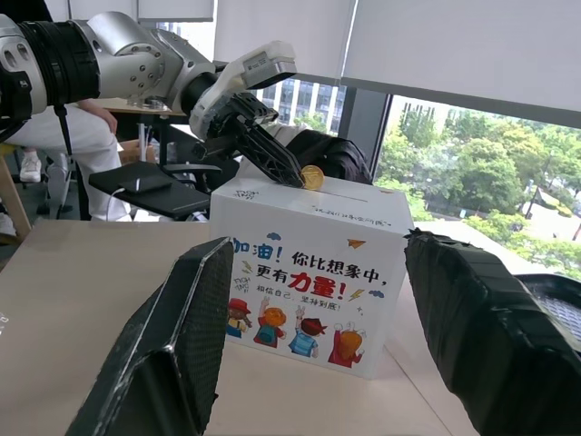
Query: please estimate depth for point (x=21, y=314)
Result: 0.349 metres, roughly.
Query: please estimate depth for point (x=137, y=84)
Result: 0.321 metres, roughly.
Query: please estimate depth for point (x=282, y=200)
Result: 0.311 metres, roughly.
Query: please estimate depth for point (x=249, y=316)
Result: 0.333 metres, roughly.
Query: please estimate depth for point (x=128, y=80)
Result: 0.311 metres, roughly.
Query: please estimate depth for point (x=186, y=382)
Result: 0.065 metres, roughly.
